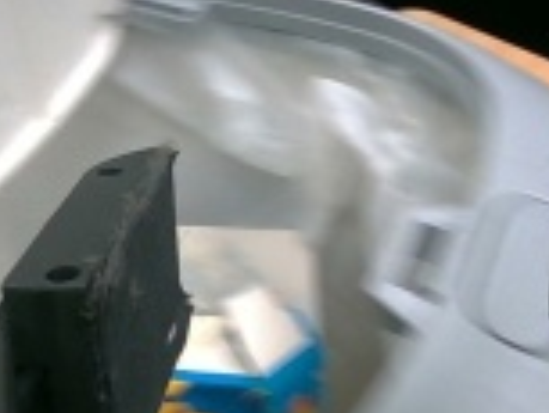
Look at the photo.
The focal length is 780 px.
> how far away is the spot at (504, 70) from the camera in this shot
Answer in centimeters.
20.0 cm.
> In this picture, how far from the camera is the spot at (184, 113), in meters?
0.267 m.
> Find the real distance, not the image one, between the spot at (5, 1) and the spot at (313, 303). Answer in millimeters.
133 mm.
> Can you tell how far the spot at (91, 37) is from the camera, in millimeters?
247 mm.
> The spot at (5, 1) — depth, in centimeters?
21.2 cm.
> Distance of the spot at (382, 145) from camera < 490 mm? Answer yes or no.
Yes.
